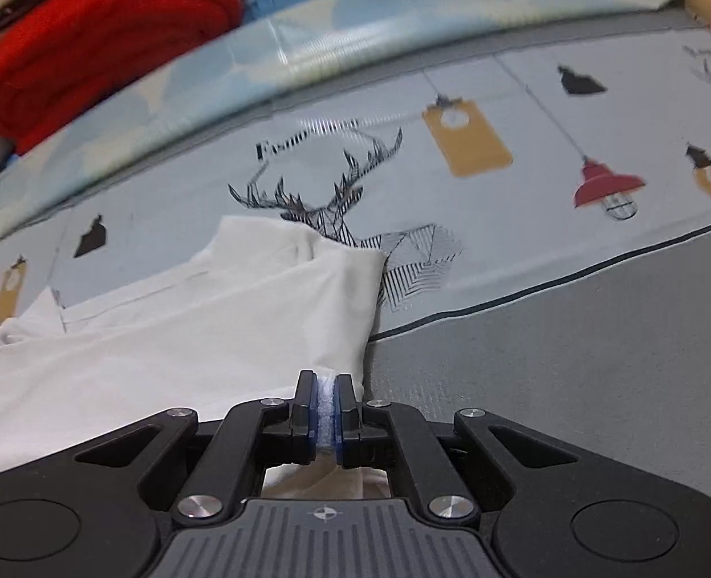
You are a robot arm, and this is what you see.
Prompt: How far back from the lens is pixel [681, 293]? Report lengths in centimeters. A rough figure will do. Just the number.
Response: 26

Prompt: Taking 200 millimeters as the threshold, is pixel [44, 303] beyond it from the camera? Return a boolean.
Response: true

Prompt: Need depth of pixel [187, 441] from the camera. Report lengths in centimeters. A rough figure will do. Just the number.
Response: 8

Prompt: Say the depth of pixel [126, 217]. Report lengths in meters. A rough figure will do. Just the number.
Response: 0.46

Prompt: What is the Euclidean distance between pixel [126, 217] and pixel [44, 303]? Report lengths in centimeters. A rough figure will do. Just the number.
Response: 15

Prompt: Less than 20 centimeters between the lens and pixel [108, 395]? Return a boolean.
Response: false

